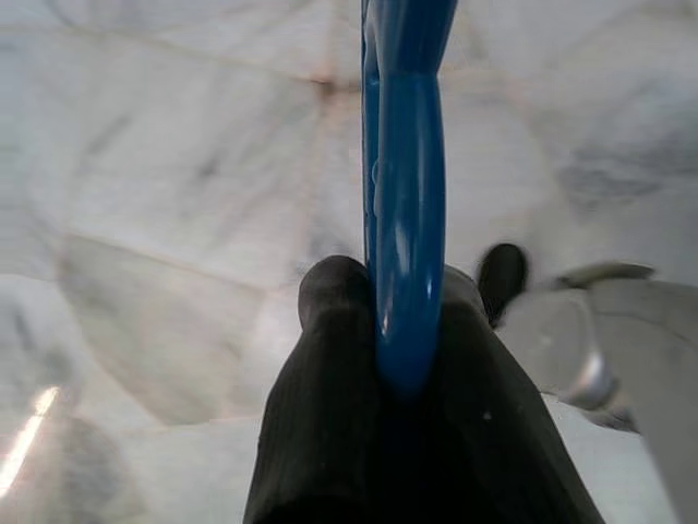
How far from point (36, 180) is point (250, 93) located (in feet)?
1.415

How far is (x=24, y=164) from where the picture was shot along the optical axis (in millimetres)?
786

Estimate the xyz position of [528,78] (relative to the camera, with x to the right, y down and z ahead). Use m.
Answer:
(0.239, -0.247, 0.596)

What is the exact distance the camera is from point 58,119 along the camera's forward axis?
30.71 inches

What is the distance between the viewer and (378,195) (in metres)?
0.065

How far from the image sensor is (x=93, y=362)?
734 mm

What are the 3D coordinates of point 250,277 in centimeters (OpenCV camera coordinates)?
(-15.3, 2.4, 68.1)

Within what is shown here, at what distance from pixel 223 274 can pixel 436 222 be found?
2.164 ft

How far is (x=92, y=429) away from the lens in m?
0.752

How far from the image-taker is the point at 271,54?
2.110ft

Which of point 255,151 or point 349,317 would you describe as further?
point 255,151

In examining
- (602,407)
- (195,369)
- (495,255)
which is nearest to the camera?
(602,407)

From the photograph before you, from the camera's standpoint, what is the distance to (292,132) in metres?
0.649

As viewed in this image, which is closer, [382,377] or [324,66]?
[382,377]

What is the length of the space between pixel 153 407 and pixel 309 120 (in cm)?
52.6

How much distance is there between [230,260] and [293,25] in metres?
0.353

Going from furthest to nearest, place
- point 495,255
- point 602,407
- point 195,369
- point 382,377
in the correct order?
point 195,369, point 495,255, point 602,407, point 382,377

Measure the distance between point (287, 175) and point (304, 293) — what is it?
58.9 centimetres

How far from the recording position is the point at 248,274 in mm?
681

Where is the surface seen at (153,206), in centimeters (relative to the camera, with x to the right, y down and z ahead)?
(-31.1, -8.7, 70.1)

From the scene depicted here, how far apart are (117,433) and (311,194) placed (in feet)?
1.710

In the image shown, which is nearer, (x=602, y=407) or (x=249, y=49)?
(x=602, y=407)

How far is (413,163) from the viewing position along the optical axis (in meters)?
0.062
